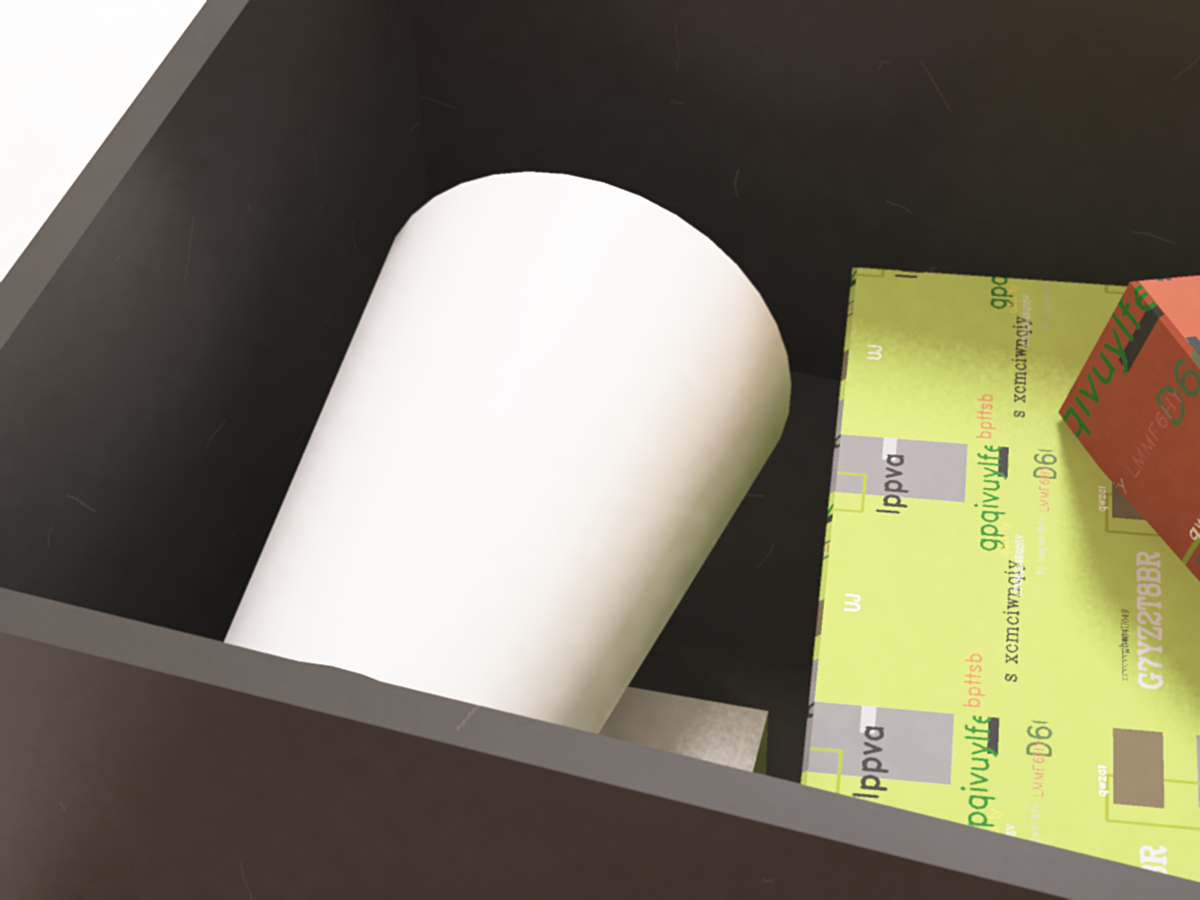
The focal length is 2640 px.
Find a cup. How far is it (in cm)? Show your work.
Position in the image: (523, 451)
Opposite edges: (336, 378), (716, 540)
Span in the image = √((716 - 336)² + (540 - 378)²) = 413 px
Real span ≈ 6.6 cm
Distance = focal length × real span / span in the image = 2640 × 6.6 / 413 = 42.2 cm
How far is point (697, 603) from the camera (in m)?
0.48
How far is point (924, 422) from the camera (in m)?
0.41
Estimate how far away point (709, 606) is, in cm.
48.2
